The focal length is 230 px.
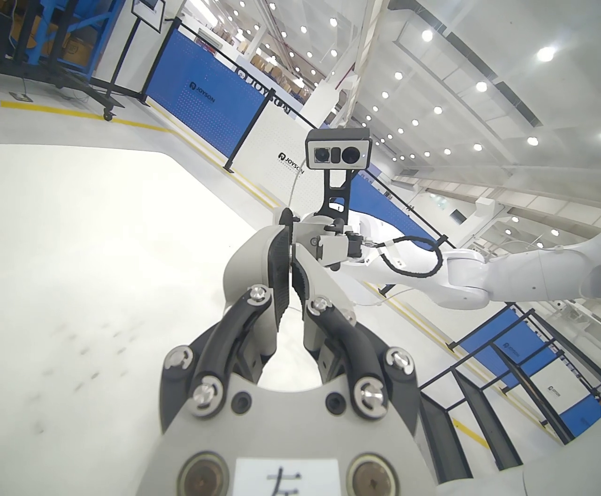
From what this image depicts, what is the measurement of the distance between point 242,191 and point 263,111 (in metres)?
1.023

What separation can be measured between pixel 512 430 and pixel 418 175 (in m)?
5.968

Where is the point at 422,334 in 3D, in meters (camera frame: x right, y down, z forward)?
(2.049, 1.353, 3.450)

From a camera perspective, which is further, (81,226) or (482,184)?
(482,184)

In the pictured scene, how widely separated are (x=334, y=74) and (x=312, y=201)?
3631 mm

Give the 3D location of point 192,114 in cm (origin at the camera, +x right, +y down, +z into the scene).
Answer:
(-129.4, -174.2, 285.6)

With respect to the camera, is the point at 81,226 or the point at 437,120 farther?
the point at 437,120

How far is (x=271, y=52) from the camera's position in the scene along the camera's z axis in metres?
5.826

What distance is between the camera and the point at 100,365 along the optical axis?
190 millimetres

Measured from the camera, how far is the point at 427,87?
4090 mm

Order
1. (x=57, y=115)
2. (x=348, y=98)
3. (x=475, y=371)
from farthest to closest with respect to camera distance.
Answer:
1. (x=348, y=98)
2. (x=475, y=371)
3. (x=57, y=115)

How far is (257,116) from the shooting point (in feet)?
9.077

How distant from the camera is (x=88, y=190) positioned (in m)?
0.321

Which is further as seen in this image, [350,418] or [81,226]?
[81,226]

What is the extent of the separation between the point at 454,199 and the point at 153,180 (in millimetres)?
6803

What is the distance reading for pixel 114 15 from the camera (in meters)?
1.959

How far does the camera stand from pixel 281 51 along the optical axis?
228.10 inches

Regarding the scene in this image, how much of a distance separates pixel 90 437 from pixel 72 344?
3.10 inches

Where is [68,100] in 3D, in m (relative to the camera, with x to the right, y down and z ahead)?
(-1.977, -1.308, 1.791)

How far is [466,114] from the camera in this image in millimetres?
4005

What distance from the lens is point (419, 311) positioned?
12.169ft

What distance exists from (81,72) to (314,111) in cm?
428.6

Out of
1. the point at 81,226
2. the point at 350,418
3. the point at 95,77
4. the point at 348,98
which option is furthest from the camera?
the point at 348,98
